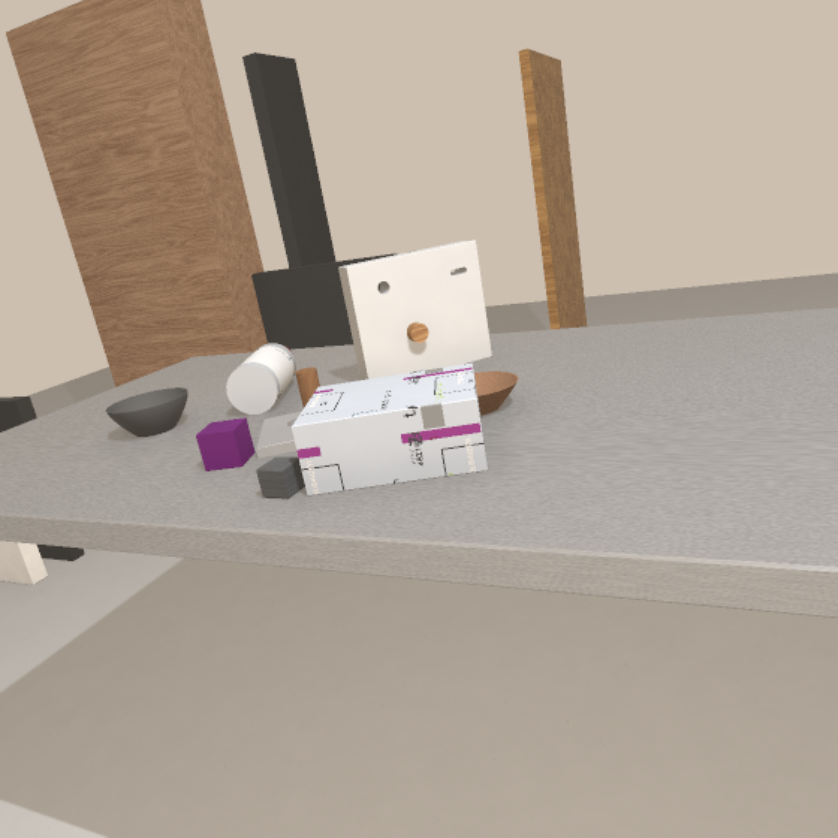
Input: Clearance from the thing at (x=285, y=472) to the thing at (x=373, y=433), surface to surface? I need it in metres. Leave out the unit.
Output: 0.005
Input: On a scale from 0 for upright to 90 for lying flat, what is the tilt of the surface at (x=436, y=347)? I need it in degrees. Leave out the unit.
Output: 0
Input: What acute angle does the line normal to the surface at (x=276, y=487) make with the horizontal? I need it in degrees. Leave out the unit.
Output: 0
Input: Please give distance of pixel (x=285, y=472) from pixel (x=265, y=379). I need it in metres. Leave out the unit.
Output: 0.280
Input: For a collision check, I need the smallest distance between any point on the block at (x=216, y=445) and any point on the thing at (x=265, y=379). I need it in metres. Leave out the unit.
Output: 0.138
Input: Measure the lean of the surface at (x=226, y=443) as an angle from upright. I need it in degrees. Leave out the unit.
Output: 0
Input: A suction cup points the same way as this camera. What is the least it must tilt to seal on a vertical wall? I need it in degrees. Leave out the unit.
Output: 17
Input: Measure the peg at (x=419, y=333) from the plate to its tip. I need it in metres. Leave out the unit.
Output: 0.013
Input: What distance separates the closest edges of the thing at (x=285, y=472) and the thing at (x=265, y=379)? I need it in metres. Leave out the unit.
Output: 0.243
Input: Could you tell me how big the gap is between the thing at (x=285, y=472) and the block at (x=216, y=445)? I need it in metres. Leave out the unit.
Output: 0.079
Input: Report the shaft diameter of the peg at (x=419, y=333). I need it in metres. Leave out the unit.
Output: 0.023
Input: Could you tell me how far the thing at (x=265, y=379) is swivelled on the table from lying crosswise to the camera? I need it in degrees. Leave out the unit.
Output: 89
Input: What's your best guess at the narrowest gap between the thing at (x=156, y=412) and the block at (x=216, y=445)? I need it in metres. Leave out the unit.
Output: 0.138
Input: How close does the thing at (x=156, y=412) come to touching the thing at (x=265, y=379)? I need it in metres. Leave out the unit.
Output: 0.049
